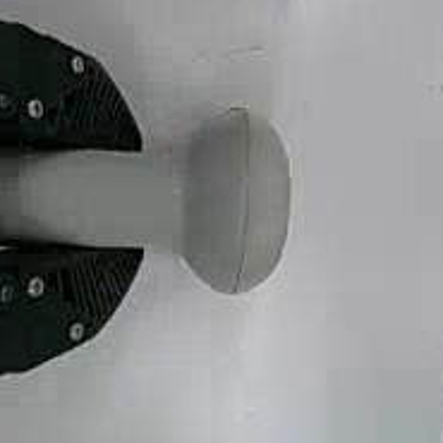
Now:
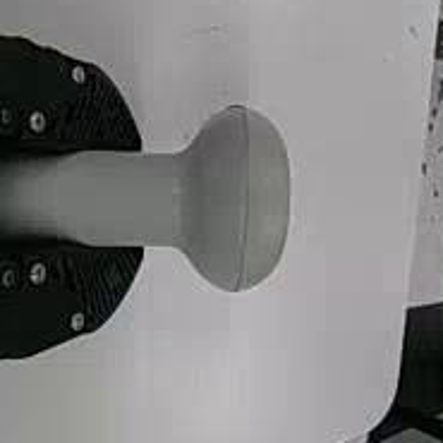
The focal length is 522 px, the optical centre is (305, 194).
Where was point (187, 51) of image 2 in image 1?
[224, 71]
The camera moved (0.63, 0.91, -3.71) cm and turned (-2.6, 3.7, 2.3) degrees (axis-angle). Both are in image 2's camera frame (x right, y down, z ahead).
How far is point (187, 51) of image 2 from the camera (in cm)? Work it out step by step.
In image 1: (224, 71)
Lens distortion: small
With the camera's turn undone = (224, 71) rotated by (2.6, -3.7, -2.3) degrees = (182, 48)
Shift in x = 182 − 187 = -5 px, too small to triangulate
Estimated depth ≈ 27.2 cm
